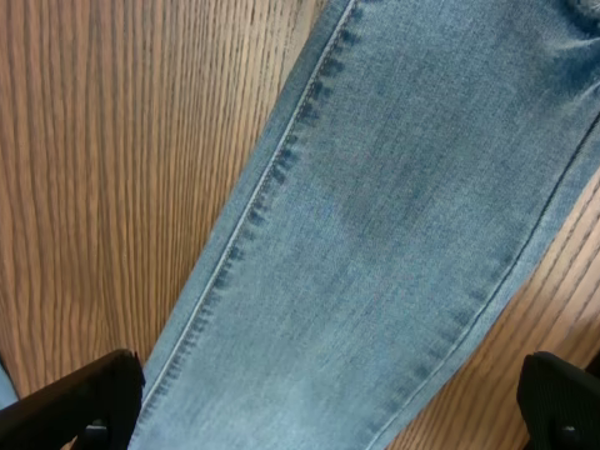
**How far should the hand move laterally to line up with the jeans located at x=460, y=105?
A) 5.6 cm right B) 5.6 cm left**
A) 5.6 cm right

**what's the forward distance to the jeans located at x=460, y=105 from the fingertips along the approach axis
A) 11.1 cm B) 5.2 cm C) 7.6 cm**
A) 11.1 cm

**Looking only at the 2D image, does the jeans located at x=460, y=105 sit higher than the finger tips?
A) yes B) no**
A) yes

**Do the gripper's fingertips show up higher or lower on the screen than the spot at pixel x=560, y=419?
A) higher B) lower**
A) higher

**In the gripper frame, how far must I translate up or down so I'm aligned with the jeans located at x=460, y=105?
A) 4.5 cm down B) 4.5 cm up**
B) 4.5 cm up

